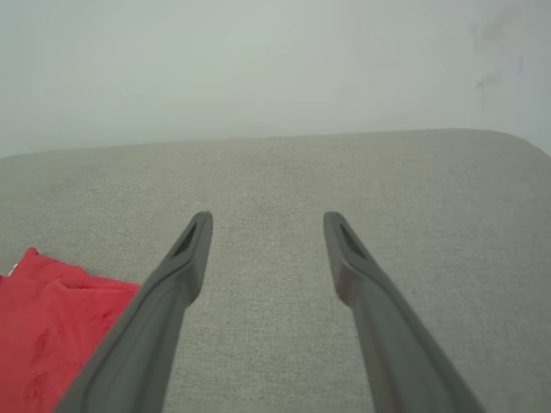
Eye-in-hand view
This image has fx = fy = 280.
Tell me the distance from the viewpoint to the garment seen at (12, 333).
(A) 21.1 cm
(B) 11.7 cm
(A) 21.1 cm
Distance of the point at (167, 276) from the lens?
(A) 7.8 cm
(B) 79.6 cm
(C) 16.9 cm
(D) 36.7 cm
(A) 7.8 cm
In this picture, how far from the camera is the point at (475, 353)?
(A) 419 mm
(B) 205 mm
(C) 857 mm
(B) 205 mm
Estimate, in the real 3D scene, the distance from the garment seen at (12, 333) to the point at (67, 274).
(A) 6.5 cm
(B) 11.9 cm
(A) 6.5 cm
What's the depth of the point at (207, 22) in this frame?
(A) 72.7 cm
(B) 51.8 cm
(B) 51.8 cm
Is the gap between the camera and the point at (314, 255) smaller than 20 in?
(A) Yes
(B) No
(A) Yes
